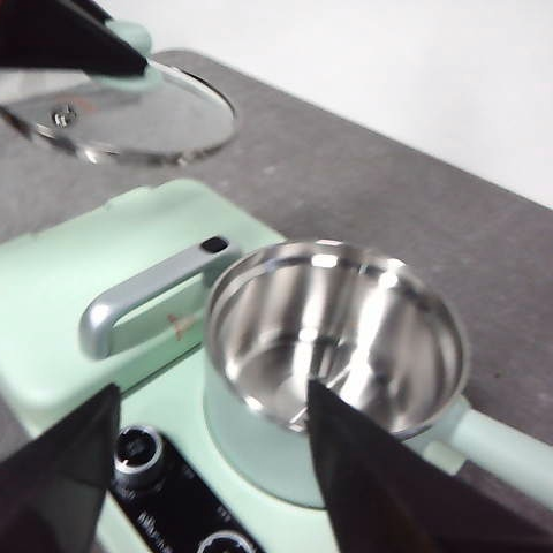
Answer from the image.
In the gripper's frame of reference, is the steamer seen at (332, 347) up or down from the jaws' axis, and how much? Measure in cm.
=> Down 11.6 centimeters
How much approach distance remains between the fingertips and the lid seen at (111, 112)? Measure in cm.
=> 20.2 centimeters
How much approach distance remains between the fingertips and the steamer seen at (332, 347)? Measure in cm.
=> 23.3 centimeters
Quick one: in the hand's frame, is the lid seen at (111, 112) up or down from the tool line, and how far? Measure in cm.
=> Up 5.2 centimeters
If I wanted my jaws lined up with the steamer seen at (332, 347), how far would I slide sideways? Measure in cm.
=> Right 8.8 centimeters
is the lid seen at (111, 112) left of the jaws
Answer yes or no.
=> Yes
